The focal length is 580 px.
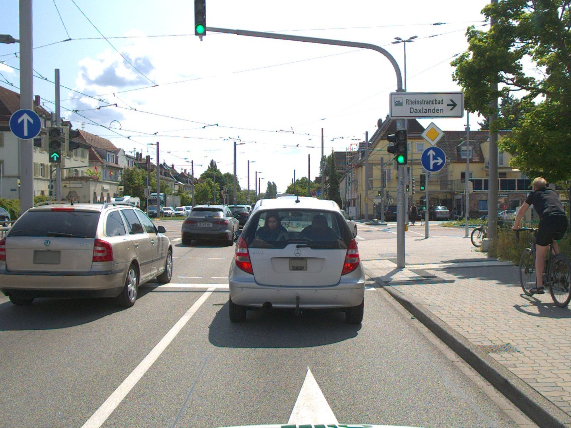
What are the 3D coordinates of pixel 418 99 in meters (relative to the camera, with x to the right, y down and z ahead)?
(3.22, -2.65, 13.92)

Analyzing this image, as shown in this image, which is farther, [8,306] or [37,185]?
[37,185]

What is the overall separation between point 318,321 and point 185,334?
1.70 m

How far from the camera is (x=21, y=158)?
66.5 meters

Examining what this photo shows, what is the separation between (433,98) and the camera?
13928 millimetres

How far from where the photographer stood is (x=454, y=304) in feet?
26.9

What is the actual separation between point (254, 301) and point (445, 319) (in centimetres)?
241

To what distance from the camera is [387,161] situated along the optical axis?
66.3m

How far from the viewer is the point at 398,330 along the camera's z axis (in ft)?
22.8

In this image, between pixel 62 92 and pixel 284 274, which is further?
pixel 62 92

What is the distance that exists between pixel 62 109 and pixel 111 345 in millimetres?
6993

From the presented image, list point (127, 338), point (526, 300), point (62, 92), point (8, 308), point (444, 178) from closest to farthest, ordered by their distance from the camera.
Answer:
point (127, 338) → point (8, 308) → point (526, 300) → point (62, 92) → point (444, 178)

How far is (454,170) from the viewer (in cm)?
6636

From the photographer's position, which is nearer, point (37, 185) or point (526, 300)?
point (526, 300)

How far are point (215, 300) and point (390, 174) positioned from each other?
5901 centimetres

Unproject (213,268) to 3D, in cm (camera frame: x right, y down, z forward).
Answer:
(-170, 122, 1370)

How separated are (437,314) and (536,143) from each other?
1005 cm

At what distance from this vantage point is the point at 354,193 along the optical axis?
241 ft

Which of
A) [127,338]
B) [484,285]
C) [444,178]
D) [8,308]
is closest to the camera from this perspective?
[127,338]

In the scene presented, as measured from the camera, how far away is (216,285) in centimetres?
1068

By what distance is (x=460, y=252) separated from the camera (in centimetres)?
1689

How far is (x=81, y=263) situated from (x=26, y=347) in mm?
1218

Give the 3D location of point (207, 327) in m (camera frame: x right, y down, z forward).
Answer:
(-0.95, 1.33, 7.09)
